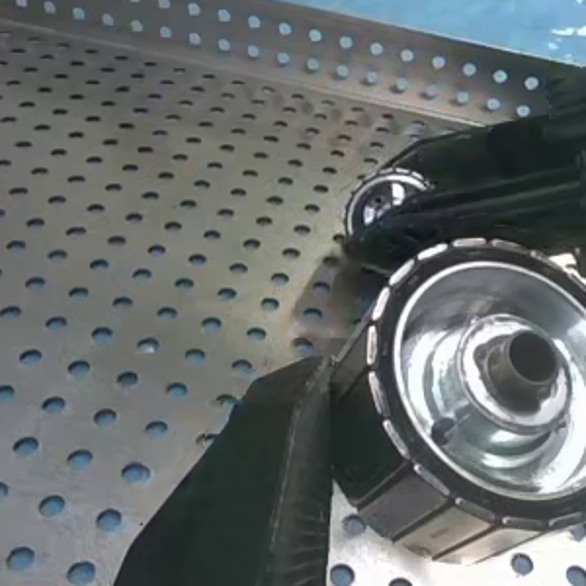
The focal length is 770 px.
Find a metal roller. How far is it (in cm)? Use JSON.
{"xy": [481, 415], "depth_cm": 9.2}
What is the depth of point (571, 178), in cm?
21.4
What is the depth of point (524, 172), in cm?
23.2
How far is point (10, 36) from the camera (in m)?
0.38
